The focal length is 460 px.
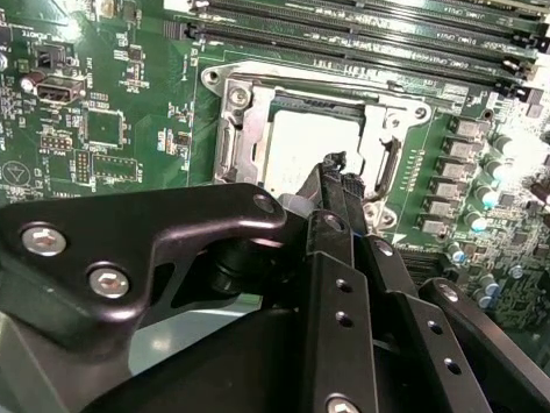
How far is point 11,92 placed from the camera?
20.1 cm

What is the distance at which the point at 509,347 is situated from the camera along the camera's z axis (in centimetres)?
10.1

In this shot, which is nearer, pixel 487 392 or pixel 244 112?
pixel 487 392

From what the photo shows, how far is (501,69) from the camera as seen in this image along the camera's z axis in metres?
0.20

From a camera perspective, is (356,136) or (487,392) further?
(356,136)

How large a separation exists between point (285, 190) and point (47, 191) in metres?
0.11

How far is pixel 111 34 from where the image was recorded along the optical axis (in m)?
0.19

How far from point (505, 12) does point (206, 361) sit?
18.6 centimetres

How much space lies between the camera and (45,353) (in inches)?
2.70

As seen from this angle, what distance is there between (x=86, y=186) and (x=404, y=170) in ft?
0.50

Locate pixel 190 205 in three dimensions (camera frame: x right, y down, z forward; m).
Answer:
(-0.018, 0.000, 0.098)

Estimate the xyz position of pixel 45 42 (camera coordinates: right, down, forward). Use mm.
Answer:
(-93, -67, 192)

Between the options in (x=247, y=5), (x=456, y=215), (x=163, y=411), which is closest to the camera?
(x=163, y=411)

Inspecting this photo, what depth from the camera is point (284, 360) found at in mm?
79

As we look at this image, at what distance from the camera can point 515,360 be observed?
97 millimetres

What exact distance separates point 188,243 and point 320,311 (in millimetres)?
30

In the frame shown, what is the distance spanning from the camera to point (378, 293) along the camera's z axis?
105 mm

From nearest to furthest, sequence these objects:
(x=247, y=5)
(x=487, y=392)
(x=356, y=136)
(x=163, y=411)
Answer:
(x=163, y=411) < (x=487, y=392) < (x=247, y=5) < (x=356, y=136)

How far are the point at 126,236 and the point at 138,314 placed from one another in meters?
0.02

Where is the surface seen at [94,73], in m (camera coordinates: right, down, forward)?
(-0.076, -0.056, 0.198)

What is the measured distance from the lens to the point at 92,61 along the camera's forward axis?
0.20 metres

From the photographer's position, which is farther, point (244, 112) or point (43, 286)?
point (244, 112)

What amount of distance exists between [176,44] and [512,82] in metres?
0.14
